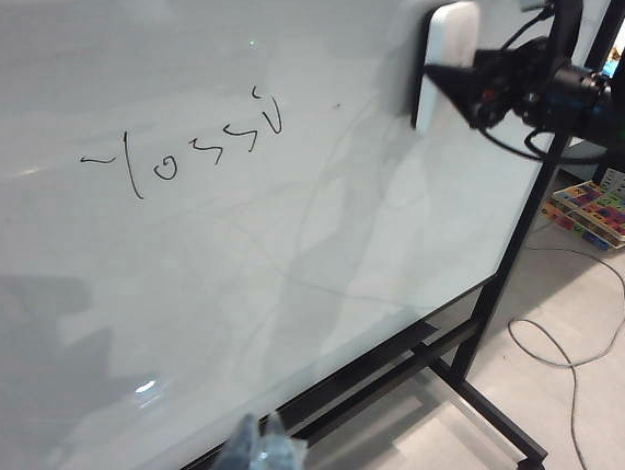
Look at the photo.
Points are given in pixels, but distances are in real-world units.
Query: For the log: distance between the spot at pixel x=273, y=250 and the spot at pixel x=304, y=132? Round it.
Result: About 12 cm.
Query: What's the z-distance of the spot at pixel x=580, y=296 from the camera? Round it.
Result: About 162 cm.
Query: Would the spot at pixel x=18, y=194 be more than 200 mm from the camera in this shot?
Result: Yes.
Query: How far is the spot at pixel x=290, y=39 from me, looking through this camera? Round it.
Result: About 36 cm.
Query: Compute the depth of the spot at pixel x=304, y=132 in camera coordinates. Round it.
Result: About 42 cm.
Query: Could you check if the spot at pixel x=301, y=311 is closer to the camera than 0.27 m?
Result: No.
